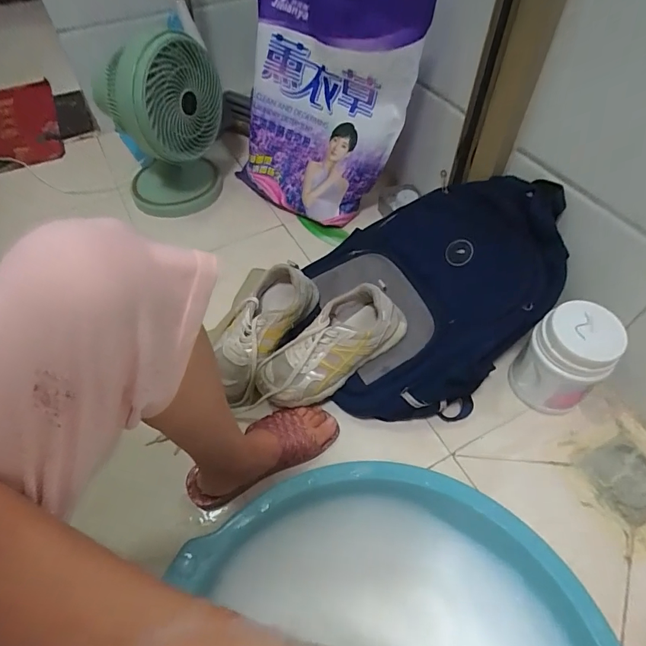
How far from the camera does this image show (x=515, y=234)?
2.186 ft

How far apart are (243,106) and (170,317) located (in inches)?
36.19

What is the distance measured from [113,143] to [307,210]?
0.605m

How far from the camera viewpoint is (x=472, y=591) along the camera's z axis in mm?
422

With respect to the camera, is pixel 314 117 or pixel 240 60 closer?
pixel 314 117

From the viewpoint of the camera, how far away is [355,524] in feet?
1.492

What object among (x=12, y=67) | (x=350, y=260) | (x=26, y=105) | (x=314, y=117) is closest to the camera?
(x=350, y=260)

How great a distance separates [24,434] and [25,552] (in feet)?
0.236

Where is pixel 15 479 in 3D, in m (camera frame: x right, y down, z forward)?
(-0.207, 0.106, 0.281)

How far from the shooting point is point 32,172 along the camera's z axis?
1033mm

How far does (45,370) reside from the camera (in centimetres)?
26.3

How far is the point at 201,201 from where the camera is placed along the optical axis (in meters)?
1.024

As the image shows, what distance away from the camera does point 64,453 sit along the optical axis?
29.4 cm

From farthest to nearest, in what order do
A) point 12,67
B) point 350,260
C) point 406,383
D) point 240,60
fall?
1. point 12,67
2. point 240,60
3. point 350,260
4. point 406,383

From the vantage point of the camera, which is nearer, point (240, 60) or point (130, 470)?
point (130, 470)

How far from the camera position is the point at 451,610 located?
0.421 metres

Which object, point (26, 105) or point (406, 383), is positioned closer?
point (406, 383)

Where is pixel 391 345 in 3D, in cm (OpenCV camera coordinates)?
(11.2, 3.6, 68.2)

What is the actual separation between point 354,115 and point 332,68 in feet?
0.346

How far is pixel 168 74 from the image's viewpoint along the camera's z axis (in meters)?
0.752

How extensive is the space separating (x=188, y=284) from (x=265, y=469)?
1.112 ft

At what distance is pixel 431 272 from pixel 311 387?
0.977ft

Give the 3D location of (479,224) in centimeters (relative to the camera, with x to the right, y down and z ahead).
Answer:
(25.9, -16.3, 69.3)
